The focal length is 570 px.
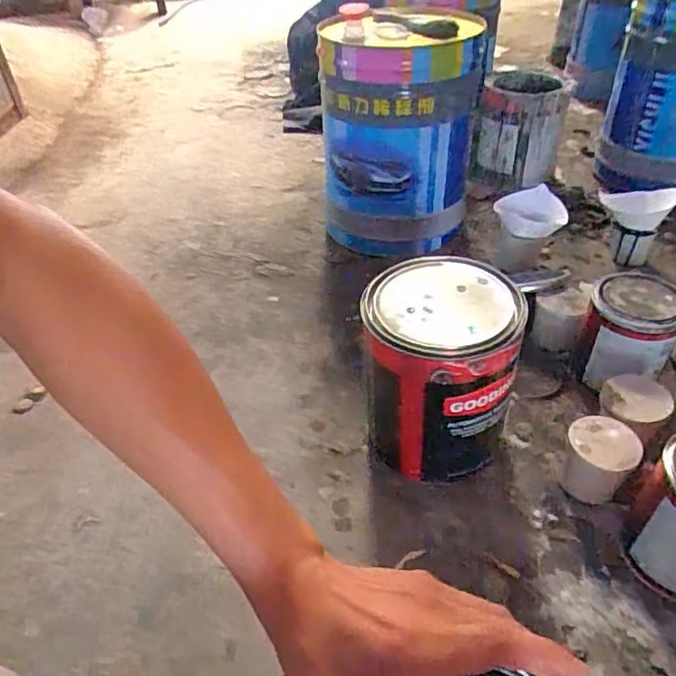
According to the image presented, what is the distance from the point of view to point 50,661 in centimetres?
51.9

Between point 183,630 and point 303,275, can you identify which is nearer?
point 183,630

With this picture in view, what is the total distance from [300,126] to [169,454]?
51.44 inches

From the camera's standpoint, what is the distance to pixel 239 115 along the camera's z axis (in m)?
1.615

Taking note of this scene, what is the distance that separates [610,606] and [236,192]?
101.8 cm

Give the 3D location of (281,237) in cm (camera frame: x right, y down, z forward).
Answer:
(-10.7, -19.0, 107.7)

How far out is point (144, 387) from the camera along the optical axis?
12.15 inches

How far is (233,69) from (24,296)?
1.831 m

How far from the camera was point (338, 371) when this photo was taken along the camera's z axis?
0.791 meters

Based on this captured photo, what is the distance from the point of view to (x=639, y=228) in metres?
0.890

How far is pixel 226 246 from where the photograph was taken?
1064 millimetres

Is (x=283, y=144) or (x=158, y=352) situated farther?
(x=283, y=144)

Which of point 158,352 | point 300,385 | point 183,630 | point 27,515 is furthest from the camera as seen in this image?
point 300,385

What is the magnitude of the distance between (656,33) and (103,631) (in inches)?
46.08

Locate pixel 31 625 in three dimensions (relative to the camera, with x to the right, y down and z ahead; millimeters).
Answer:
(-297, 279, 550)

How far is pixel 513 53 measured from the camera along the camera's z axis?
74.62 inches

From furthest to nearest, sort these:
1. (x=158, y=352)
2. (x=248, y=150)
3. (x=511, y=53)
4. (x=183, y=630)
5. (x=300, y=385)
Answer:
1. (x=511, y=53)
2. (x=248, y=150)
3. (x=300, y=385)
4. (x=183, y=630)
5. (x=158, y=352)

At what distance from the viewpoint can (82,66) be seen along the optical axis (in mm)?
1918

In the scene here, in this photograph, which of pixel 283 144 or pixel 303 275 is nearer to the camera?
pixel 303 275

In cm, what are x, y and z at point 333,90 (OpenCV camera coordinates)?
(-0.8, -38.6, 88.4)

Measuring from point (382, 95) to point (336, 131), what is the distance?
0.316 ft

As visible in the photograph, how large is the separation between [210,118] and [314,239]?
744 mm

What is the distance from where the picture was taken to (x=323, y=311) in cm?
89.6
